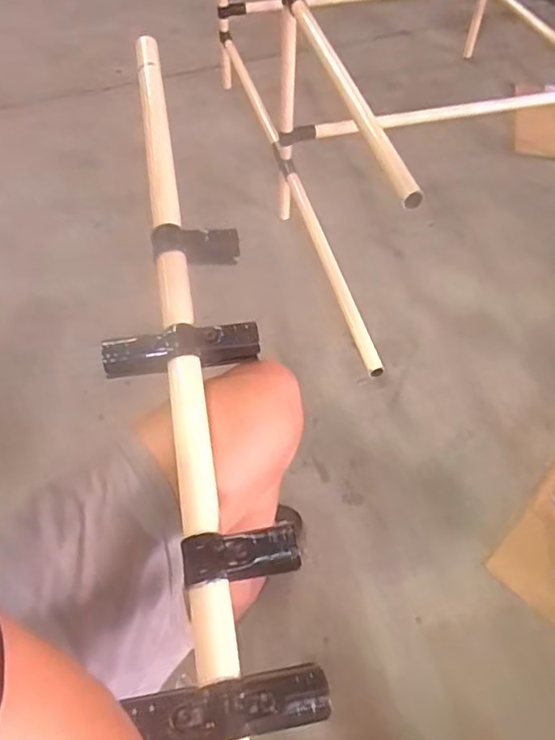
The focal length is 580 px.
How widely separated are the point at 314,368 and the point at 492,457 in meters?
0.374

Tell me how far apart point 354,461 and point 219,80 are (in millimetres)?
1378

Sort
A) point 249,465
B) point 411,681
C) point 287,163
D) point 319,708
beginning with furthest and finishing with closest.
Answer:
1. point 287,163
2. point 411,681
3. point 249,465
4. point 319,708

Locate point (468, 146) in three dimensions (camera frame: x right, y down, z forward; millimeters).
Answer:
(528, -617, 1606)

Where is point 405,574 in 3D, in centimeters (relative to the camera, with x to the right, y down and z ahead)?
(20.5, 32.7, 93.2)

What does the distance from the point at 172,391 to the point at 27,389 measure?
0.759m

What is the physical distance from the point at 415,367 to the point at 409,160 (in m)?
0.701

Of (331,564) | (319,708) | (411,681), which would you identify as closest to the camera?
(319,708)

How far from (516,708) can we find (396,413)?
50.4cm

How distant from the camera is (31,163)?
56.48 inches

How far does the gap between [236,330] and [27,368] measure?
79.0 centimetres

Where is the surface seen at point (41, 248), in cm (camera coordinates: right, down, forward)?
(-55.6, -28.5, 137.3)

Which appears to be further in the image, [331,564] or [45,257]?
[45,257]

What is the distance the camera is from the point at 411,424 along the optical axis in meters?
1.105

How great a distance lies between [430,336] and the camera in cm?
123.4

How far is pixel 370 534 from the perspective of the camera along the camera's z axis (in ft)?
3.171

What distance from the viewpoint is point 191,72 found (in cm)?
188.3

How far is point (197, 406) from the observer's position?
47.8 cm

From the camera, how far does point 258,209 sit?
1449 millimetres

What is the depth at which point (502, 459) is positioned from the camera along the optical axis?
3.460 feet

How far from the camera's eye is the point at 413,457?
3.483 ft

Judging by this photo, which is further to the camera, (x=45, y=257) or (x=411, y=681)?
(x=45, y=257)
